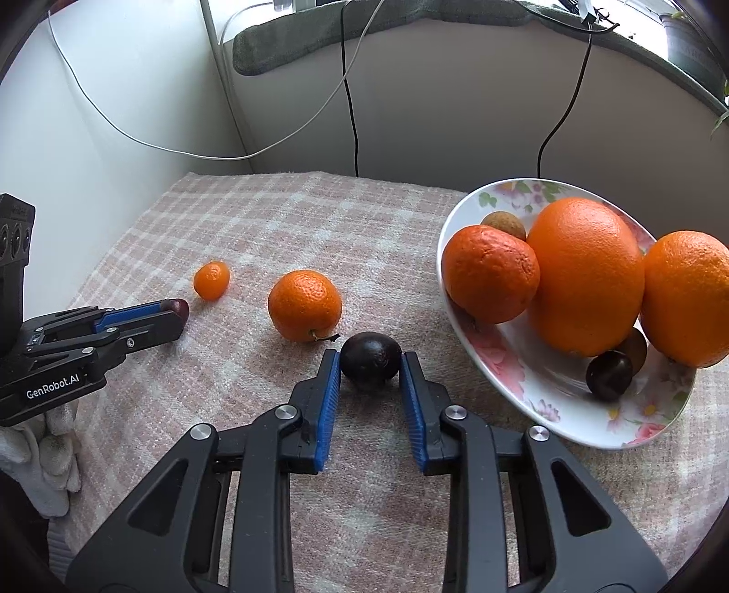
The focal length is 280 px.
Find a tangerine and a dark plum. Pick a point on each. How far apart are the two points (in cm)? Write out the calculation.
Tangerine: at (304, 304), depth ≈ 12.6 cm
Dark plum: at (370, 353), depth ≈ 11.6 cm
Difference across the image ≈ 3.6 cm
Depth difference = 12.6 - 11.6 = 1.0 cm
Total distance = √(difference across the image² + depth difference²) = √(3.6² + 1.0²) = 3.7 cm
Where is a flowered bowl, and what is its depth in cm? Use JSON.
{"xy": [510, 370], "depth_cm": 9.6}
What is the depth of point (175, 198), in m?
0.301
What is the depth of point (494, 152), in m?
0.288
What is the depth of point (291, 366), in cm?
13.9
